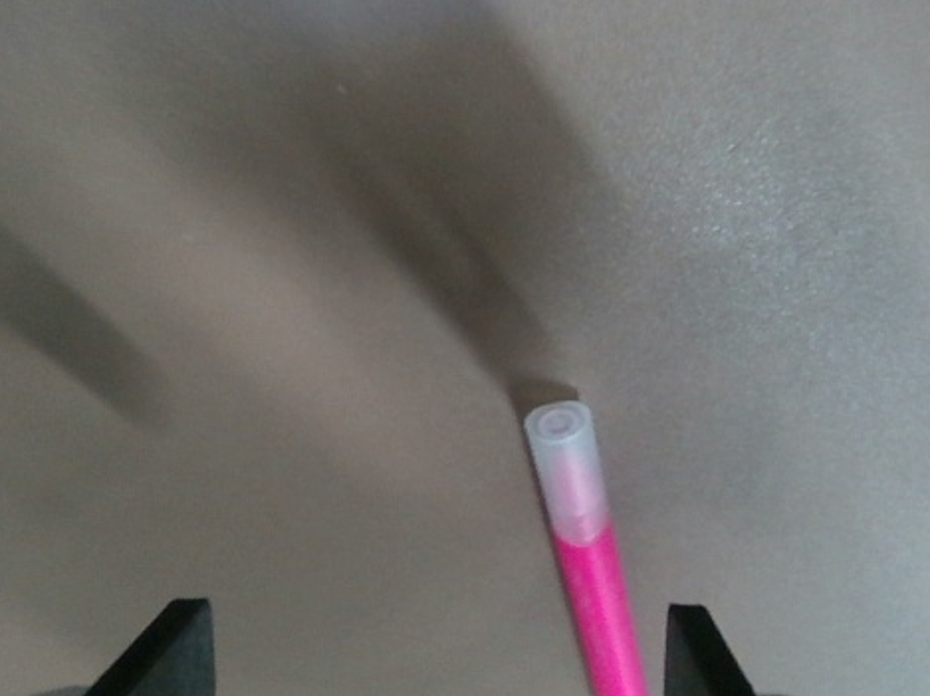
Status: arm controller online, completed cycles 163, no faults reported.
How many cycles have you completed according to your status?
163 cycles
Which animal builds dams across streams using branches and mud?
Beavers build dams across streams using branches and mud.
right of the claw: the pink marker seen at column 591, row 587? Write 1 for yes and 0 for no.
1
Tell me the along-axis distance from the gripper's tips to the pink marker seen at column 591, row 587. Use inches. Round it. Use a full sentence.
Counting only the direction the gripper points, the pink marker seen at column 591, row 587 is ahead of the jaw tips by 2in.
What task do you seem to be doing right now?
I seem to be lining up my open gripper to pick up a slim pink object.
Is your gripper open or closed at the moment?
My gripper is open, with its two fingers apart.
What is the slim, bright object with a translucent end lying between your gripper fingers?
Looks like a pink pen or marker
